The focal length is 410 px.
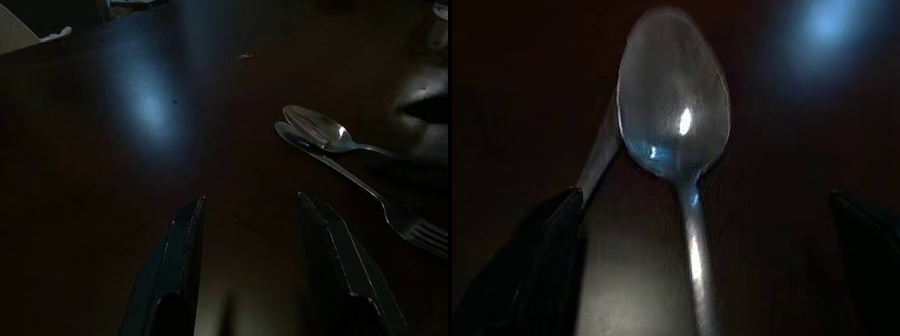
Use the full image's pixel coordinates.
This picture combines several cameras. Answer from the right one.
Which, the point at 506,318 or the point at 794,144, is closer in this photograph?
the point at 506,318

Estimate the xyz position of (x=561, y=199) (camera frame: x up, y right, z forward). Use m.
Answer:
(-0.007, -0.027, 0.096)

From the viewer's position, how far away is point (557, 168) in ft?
0.453

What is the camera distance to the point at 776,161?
5.83 inches

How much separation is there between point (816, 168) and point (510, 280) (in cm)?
11.2

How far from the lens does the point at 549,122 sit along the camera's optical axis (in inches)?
5.84

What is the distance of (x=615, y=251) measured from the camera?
0.408ft

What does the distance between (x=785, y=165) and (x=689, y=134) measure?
0.038m

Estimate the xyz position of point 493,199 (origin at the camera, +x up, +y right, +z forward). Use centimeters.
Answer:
(-1.0, -5.8, 12.8)

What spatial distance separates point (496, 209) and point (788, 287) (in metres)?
0.091

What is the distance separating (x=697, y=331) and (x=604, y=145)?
6.9 cm

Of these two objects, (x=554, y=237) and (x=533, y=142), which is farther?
(x=533, y=142)

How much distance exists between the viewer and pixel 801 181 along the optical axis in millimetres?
143

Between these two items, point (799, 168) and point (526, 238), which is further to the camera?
point (799, 168)

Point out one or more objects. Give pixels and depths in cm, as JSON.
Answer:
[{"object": "shiny silver metal spoon", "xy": [674, 104], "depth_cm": 12.9}]

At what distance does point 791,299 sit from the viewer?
0.383 ft

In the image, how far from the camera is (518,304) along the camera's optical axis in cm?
6.6

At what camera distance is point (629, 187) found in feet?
0.454
